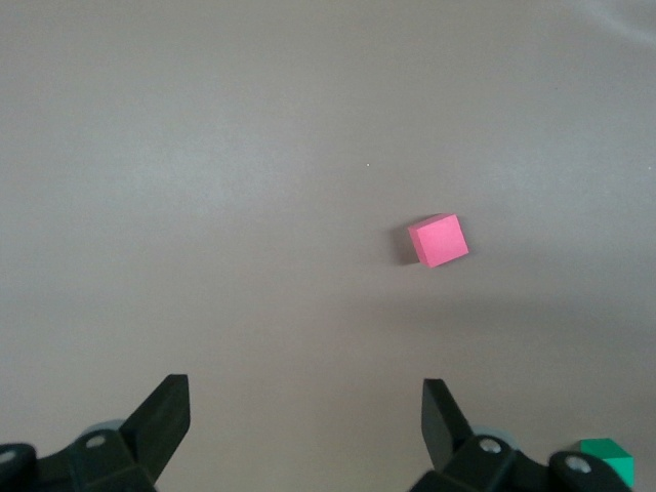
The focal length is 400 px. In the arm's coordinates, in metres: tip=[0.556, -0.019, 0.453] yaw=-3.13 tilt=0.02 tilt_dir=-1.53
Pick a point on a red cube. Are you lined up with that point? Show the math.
Red cube: pixel (440, 241)
Spot straight below the gripper: (325, 270)
Gap right in the picture ~ 0.163 m
Gap up in the picture ~ 0.044 m
Picture right, in the arm's axes = (cos(yaw), sin(yaw)) = (cos(-3.13), sin(-3.13)) = (-1.000, -0.012)
Picture up, in the arm's axes = (-sin(yaw), cos(yaw)) = (0.012, -1.000)
Move = gap right * picture right + gap up * picture up = 0.163 * (-1.000, -0.012) + 0.044 * (0.012, -1.000) = (-0.162, -0.046) m
Goal = tip + move = (0.556, -0.019) + (-0.162, -0.046) = (0.394, -0.065) m
Length of the move = sqrt((-0.162)**2 + (-0.046)**2) = 0.168 m
Lined up (within 0.02 m)? 0.168 >= 0.02, so no
